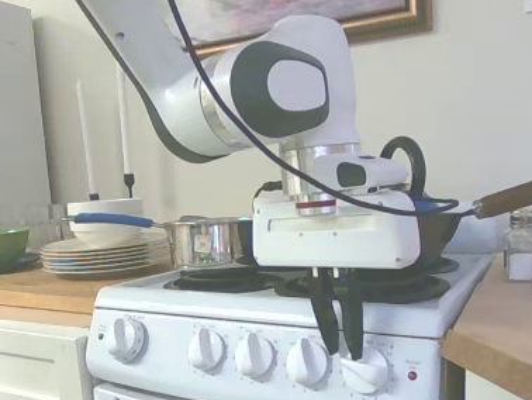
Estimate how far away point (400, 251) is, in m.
0.522
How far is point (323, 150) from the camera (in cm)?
54.7
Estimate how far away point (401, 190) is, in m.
0.547
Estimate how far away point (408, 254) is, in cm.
52.8
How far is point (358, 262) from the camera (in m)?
0.557
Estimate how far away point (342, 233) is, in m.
0.564
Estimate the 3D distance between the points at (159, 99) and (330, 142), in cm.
17.4
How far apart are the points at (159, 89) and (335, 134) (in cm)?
17.9
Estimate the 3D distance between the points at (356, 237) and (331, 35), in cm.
19.8
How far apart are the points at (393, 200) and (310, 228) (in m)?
0.103
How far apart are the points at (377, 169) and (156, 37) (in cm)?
24.8
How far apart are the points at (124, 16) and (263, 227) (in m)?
0.261
